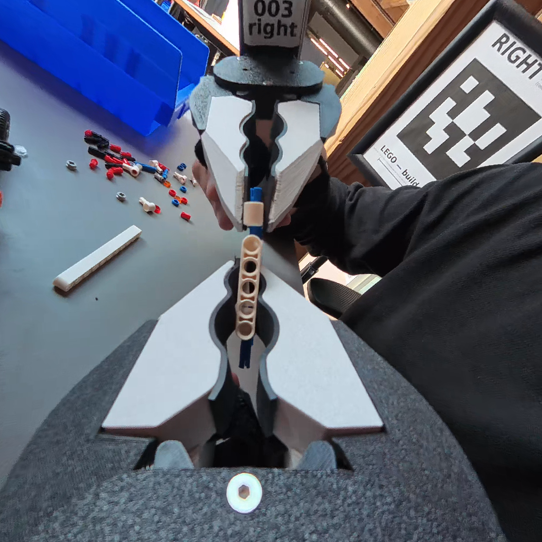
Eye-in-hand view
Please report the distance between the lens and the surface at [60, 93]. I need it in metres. 0.31 m
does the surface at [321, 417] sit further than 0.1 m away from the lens nope
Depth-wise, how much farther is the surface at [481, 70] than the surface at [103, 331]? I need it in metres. 0.39 m
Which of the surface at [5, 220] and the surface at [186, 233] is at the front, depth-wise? the surface at [5, 220]
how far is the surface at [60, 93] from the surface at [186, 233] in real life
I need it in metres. 0.21 m
